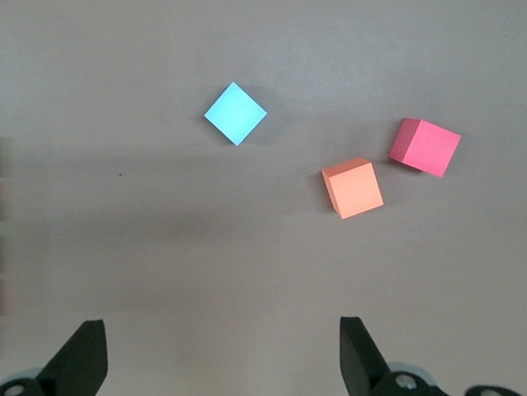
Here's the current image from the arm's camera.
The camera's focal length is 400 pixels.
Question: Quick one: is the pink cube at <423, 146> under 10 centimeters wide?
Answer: yes

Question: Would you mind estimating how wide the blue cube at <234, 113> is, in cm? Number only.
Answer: 6.0

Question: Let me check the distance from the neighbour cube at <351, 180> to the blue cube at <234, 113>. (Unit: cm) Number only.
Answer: 18.0

